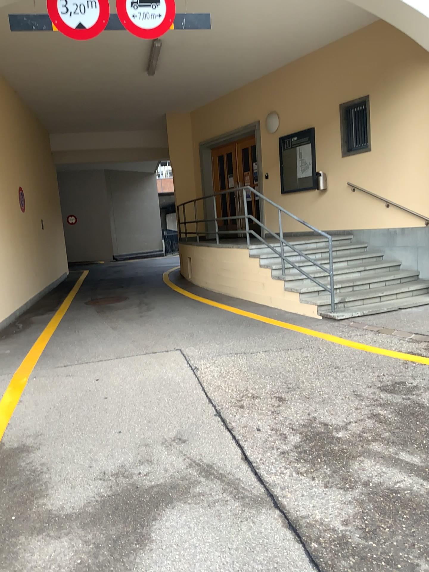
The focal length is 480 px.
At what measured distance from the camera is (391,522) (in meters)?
2.31

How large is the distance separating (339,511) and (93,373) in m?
2.95

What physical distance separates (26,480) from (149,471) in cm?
76

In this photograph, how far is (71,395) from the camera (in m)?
4.19

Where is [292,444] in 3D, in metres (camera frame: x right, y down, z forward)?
(0.52, 1.08, 3.10)

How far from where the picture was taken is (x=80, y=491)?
278 centimetres

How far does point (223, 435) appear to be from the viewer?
10.8 ft

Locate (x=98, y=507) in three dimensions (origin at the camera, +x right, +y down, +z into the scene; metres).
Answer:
(-0.64, 1.26, 2.62)

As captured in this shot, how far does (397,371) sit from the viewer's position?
4.28 metres

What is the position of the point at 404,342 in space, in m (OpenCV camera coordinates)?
(2.00, 0.65, 4.97)

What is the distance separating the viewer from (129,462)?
120 inches

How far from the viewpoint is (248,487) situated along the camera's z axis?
2.69m

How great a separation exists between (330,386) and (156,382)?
1567mm

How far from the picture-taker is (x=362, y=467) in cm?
280

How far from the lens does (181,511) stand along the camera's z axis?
8.29 ft
